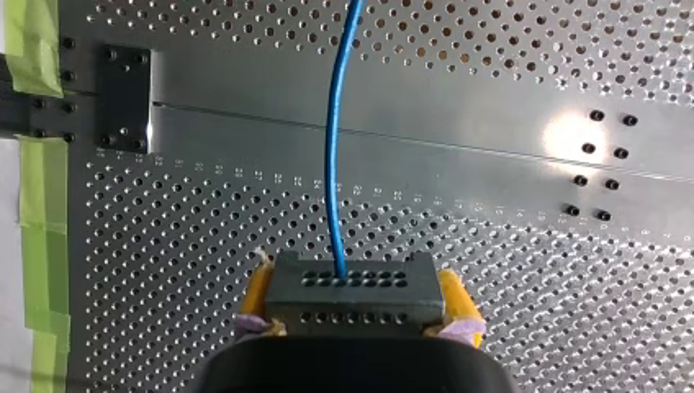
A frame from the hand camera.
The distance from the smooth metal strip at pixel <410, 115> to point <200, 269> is 10.5 in.
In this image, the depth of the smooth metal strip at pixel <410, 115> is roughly 18.2 in.
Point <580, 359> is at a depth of 20.1 in.
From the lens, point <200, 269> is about 20.3 in away.
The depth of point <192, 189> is 19.5 in.
